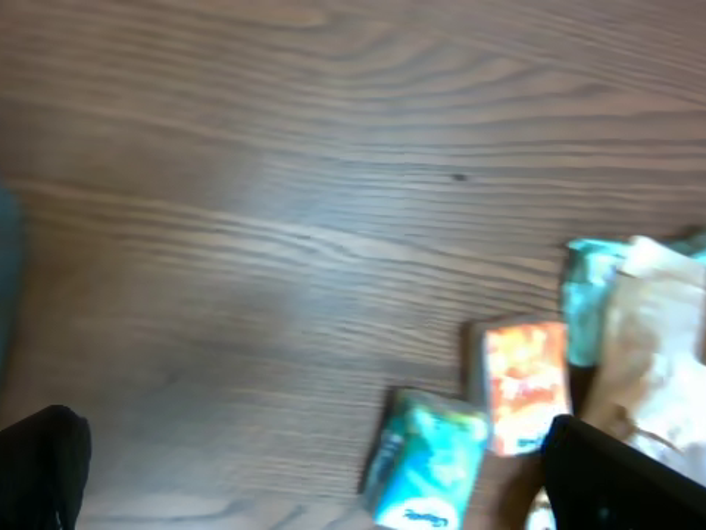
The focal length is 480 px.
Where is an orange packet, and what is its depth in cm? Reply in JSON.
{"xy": [524, 386], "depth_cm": 27.2}
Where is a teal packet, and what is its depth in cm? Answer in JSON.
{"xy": [430, 464], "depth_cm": 25.6}
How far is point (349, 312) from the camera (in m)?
0.279
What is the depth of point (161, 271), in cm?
26.0
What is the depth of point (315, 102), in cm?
27.1
